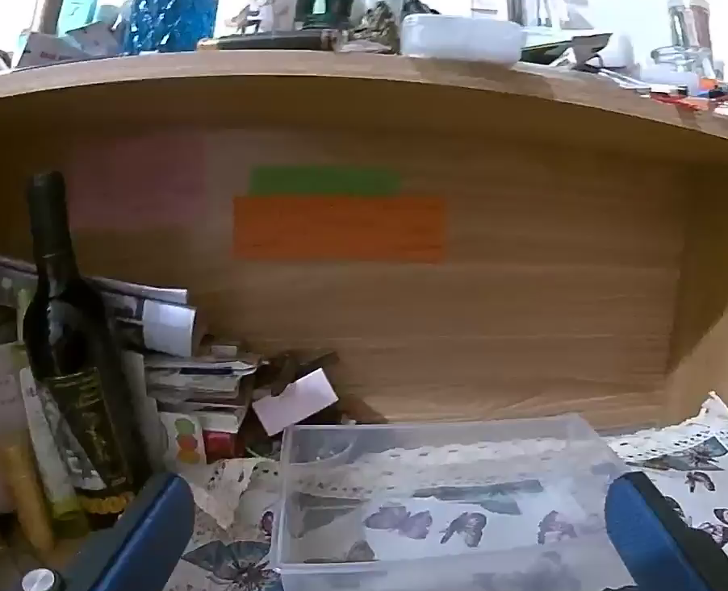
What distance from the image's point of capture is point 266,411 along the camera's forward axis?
0.427 meters

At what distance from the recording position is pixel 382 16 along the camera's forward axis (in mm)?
294

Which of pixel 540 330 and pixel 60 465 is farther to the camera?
pixel 540 330

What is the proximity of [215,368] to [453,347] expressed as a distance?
25.6 centimetres

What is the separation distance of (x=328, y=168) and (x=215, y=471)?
293 millimetres

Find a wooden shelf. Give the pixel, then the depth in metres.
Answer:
[369,89], 0.282 metres

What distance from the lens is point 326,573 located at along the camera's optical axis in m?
0.238

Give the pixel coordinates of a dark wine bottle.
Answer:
(74,364)

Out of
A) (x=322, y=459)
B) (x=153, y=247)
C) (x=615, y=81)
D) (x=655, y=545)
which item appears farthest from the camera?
(x=153, y=247)

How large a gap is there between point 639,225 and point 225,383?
0.480m

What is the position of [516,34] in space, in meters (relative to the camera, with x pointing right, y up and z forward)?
(0.078, 0.141, 0.229)

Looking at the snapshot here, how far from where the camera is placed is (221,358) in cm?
41.1

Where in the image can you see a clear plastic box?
[441,509]

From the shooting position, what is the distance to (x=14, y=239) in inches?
17.01

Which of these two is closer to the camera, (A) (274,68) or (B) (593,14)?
(A) (274,68)

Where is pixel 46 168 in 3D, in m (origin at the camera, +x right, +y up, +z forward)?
(-0.328, 0.137, 0.424)

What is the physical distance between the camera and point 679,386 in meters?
0.529

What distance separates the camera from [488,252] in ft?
1.660

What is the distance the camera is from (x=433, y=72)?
9.94 inches

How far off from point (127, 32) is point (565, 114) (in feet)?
0.975
